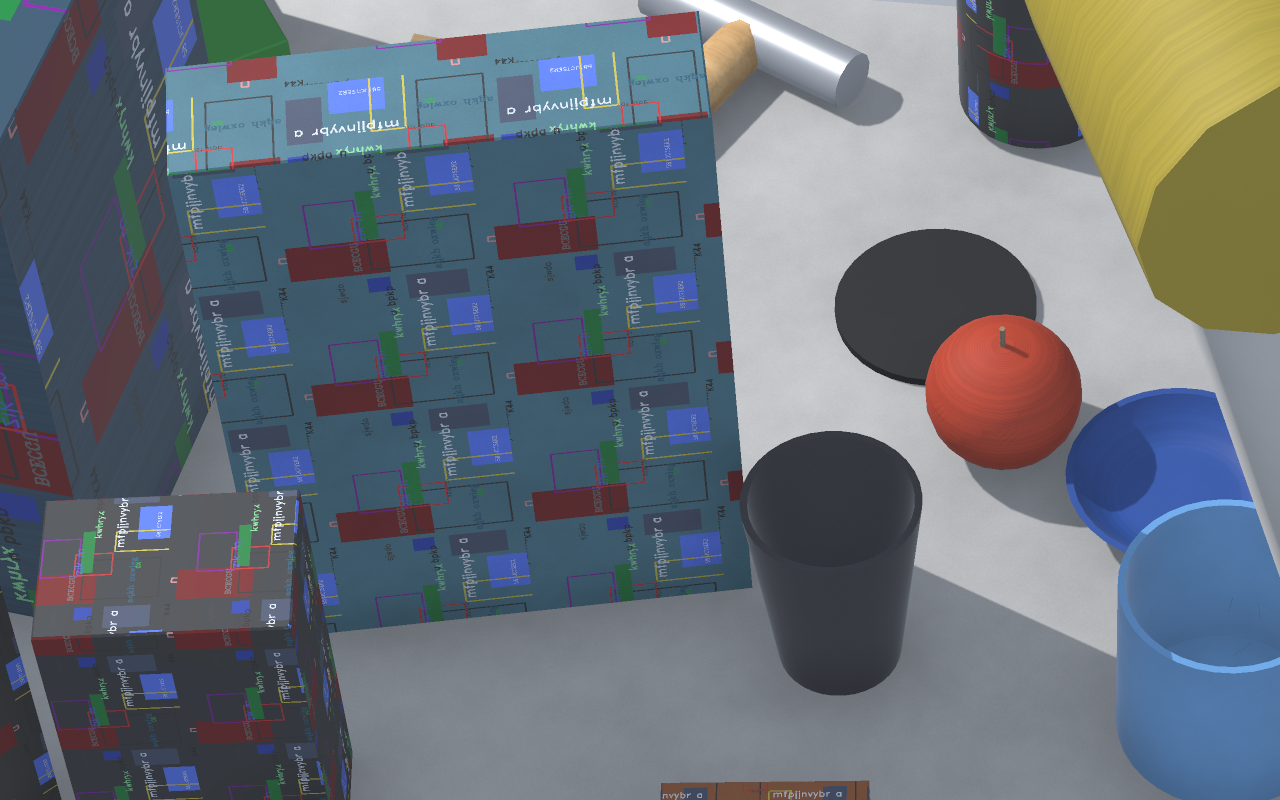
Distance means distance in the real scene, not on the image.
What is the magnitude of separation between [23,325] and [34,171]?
62mm

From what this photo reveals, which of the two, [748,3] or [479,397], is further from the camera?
[748,3]

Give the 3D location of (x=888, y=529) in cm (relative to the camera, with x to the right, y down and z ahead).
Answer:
(9.9, 5.2, 185.4)

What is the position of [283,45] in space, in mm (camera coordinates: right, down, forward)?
(-161, -160, 2088)

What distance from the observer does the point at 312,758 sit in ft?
5.77

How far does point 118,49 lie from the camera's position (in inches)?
71.30

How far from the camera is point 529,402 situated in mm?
1807

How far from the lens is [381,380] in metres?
1.79

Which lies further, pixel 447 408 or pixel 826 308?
pixel 826 308

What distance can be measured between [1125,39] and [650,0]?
2.828 ft

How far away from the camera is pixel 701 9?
209.4cm

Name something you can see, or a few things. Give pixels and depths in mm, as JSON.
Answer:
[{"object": "cup", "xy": [834, 526], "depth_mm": 1868}, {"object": "coaster", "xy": [925, 297], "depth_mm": 1998}]

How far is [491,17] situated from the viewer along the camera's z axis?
213.4 centimetres

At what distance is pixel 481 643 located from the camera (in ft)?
6.23

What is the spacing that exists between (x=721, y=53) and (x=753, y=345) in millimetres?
154

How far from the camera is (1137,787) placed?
72.00 inches

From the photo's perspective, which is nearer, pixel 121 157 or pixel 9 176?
pixel 9 176

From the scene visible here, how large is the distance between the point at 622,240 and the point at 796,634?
0.636 feet
